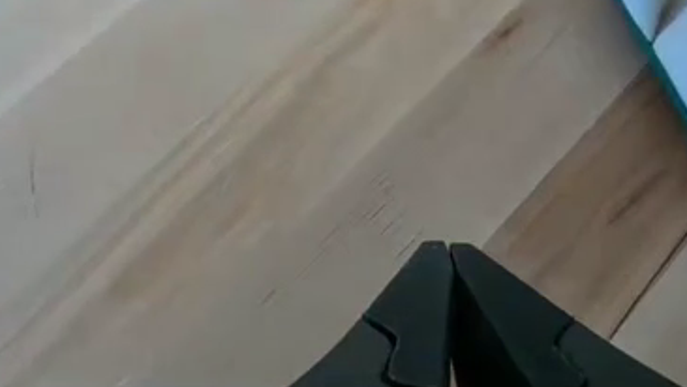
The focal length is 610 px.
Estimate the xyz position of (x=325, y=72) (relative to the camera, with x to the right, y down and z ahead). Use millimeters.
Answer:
(-5, -39, 195)

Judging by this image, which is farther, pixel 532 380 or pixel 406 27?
pixel 406 27

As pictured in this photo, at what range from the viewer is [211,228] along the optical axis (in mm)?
184

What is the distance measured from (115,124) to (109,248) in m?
0.039

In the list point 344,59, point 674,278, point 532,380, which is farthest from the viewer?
point 344,59

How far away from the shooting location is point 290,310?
17.6cm

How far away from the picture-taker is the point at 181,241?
18.3 cm

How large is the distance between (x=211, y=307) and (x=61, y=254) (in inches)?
1.87

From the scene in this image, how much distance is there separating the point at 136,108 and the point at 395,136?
82mm

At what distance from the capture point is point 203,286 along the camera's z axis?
0.180 m

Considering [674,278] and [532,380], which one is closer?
[532,380]

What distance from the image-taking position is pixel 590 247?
17.6 centimetres

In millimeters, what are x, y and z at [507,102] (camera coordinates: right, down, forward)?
(52, -29, 189)

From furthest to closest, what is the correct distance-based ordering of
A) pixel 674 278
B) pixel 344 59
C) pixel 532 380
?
pixel 344 59 → pixel 674 278 → pixel 532 380

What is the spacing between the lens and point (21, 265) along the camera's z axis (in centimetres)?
18.4

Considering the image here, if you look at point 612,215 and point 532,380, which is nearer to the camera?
point 532,380

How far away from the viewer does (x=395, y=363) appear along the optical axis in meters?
0.065

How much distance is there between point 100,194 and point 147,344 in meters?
0.047

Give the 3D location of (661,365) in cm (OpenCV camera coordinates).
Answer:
(9.0, 4.9, 16.7)

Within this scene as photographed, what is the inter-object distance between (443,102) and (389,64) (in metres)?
0.022

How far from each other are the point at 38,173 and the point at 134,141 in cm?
3.0

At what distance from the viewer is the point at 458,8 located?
198mm

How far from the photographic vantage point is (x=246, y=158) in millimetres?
189
